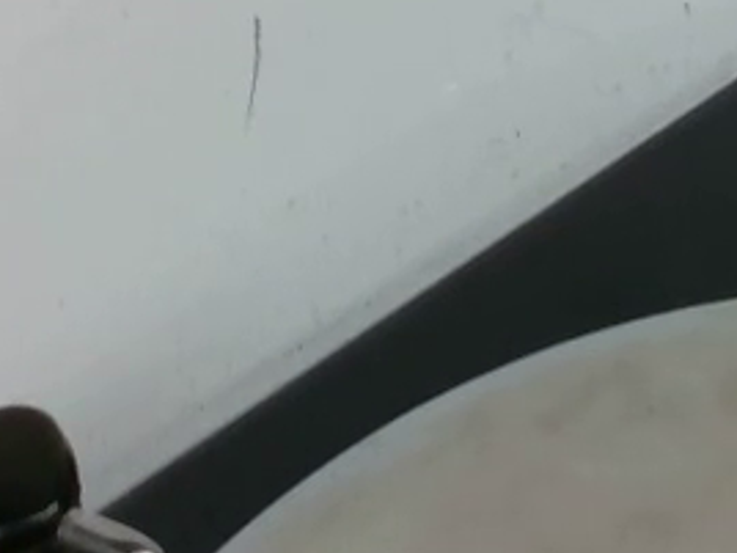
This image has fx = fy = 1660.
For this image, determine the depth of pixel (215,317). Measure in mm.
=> Roughly 480 mm.
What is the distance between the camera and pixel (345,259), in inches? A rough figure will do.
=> Roughly 20 in.
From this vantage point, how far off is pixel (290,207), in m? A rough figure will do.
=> Roughly 0.48 m.
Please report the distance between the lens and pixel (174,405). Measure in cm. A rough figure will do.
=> Roughly 48 cm.
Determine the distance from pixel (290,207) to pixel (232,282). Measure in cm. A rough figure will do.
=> Roughly 3 cm.
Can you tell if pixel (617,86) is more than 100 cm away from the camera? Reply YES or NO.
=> NO.
